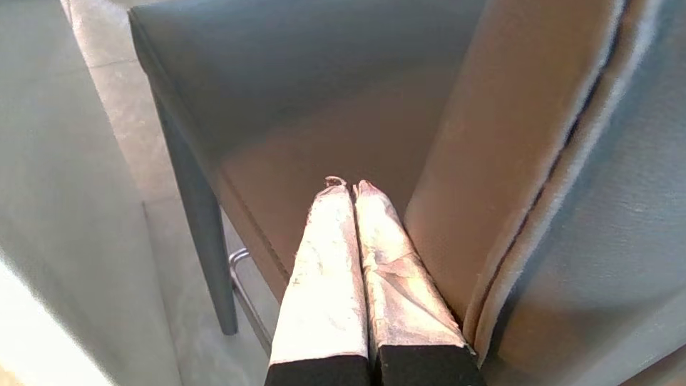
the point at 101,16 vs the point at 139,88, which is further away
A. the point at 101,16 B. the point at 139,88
A.

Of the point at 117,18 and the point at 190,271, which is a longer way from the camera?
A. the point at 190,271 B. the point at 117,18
B.

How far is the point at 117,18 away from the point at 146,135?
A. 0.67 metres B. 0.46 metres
A.

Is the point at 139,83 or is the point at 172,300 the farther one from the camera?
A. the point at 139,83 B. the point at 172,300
A.

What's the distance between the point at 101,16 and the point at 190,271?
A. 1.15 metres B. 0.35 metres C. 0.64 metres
A.

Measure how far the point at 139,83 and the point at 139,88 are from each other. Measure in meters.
0.03 metres

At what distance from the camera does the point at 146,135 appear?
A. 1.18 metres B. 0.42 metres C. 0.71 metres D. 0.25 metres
A.

